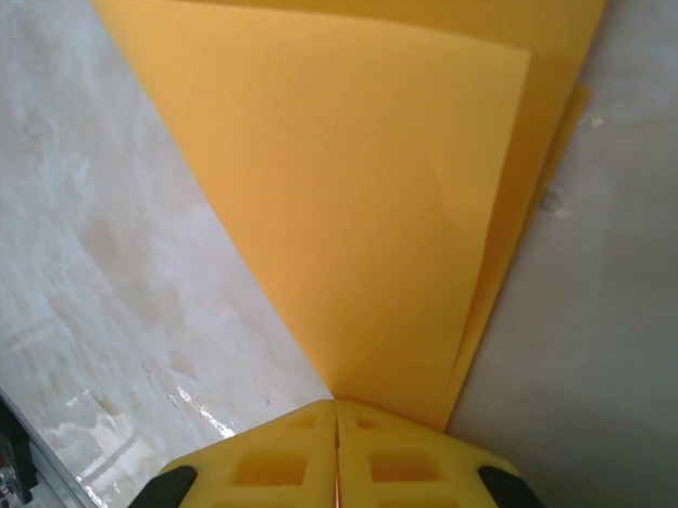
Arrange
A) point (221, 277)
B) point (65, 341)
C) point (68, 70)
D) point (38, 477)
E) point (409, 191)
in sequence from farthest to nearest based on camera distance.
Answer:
point (38, 477), point (65, 341), point (68, 70), point (221, 277), point (409, 191)

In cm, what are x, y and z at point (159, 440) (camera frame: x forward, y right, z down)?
(15.3, -6.5, 6.8)

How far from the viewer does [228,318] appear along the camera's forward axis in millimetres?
108

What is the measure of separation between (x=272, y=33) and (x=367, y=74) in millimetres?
21

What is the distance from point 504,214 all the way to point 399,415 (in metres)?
0.044

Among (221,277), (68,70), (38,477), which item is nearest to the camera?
(221,277)

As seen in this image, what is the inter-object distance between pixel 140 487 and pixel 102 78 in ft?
0.528

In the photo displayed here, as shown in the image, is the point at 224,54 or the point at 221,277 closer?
the point at 224,54

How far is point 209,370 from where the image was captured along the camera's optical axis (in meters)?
0.120

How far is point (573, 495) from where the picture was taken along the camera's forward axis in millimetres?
65

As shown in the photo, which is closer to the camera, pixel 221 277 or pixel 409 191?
pixel 409 191

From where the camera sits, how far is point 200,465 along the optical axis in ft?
0.208

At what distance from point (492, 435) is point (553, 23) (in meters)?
0.061

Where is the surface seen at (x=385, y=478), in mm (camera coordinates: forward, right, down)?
(71, 8, 38)

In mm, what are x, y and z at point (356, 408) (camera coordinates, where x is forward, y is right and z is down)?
(83, 4, 30)

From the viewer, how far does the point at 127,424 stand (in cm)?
16.8

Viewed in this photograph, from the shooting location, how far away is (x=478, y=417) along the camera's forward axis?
71 mm

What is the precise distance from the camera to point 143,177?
0.115 metres

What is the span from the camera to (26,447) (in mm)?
287

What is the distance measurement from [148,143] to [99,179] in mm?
33

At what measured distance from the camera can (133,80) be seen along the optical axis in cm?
10.8

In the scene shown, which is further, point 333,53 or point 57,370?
point 57,370
